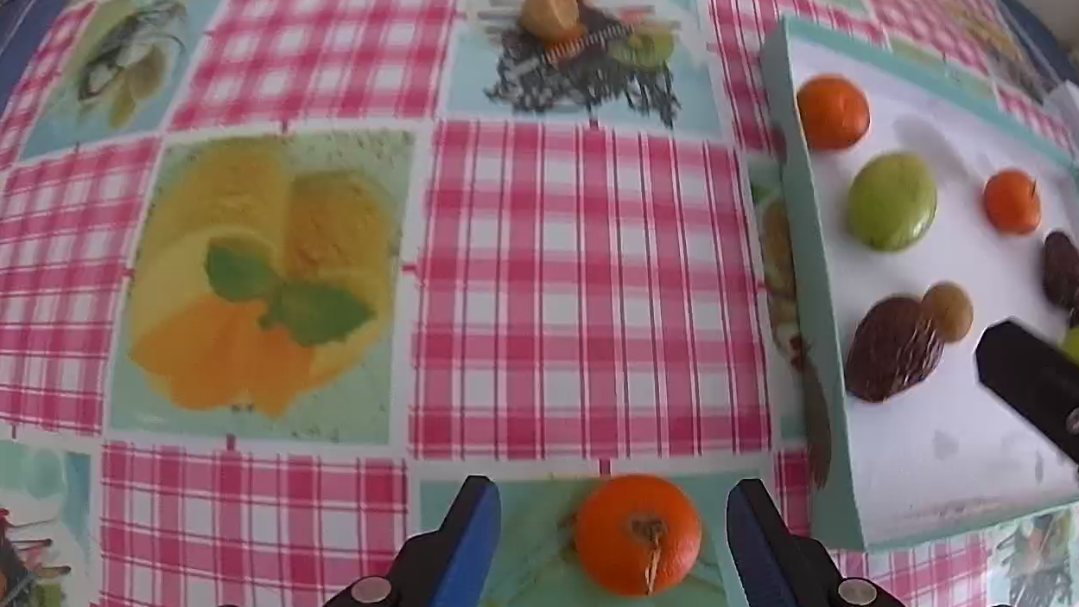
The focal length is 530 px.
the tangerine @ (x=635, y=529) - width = 0.035 m
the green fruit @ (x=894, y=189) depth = 0.181 m
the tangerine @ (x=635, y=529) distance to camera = 0.134 m
